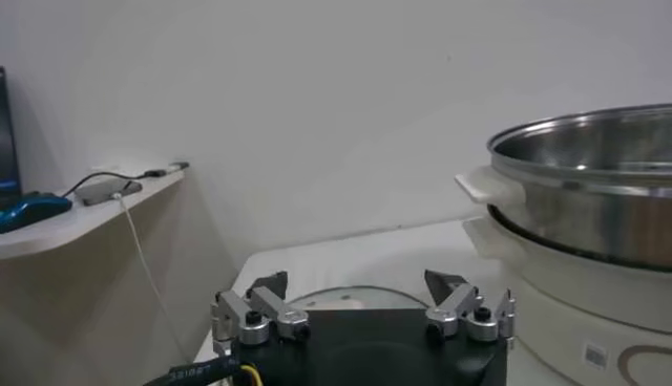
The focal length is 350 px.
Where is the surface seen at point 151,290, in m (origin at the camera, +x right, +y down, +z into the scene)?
(-0.437, 0.216, 0.816)

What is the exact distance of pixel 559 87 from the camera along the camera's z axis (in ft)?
2.151

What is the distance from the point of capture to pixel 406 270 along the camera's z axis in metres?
0.586

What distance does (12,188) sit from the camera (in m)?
0.669

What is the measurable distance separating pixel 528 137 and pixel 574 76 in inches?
12.62

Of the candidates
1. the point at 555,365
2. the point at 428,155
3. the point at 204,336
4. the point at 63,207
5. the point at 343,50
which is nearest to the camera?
the point at 555,365

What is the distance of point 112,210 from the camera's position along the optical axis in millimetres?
494

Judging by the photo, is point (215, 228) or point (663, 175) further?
point (215, 228)

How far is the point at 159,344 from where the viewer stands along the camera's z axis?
2.829 feet

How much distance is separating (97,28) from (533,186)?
777 millimetres

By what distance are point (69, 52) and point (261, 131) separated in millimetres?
394

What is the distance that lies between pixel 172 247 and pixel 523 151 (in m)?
0.717

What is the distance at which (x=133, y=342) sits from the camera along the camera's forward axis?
2.829 ft

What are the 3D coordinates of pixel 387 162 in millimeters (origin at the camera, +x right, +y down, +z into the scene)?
(106, -75, 708)

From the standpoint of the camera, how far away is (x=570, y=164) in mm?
454

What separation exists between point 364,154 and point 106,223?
591 mm

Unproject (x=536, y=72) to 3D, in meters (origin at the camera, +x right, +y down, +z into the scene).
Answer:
(0.377, -0.237, 0.648)

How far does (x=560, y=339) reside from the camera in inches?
12.78

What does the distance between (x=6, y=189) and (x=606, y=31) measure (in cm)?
116.8

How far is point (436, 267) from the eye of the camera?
57.7 centimetres

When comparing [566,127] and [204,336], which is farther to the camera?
[204,336]

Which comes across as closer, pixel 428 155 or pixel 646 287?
pixel 646 287

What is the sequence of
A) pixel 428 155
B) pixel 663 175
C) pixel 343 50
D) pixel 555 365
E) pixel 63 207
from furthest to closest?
1. pixel 428 155
2. pixel 343 50
3. pixel 63 207
4. pixel 555 365
5. pixel 663 175
